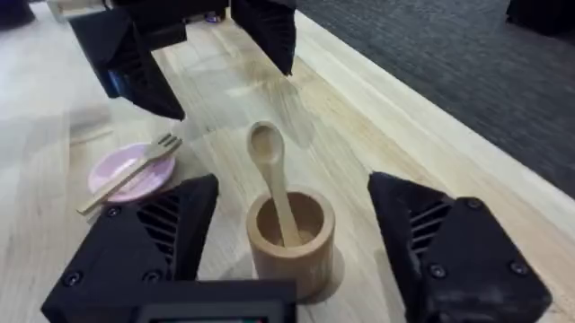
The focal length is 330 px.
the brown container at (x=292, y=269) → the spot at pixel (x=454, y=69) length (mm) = 2373
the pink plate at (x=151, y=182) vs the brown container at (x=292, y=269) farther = pink plate
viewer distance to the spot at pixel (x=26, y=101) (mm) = 436
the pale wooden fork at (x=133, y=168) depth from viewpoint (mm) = 310
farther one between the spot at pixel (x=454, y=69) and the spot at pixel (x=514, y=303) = spot at pixel (x=454, y=69)
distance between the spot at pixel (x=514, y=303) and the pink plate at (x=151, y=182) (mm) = 289
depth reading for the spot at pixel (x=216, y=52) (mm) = 523
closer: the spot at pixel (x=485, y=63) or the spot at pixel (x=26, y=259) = spot at pixel (x=26, y=259)
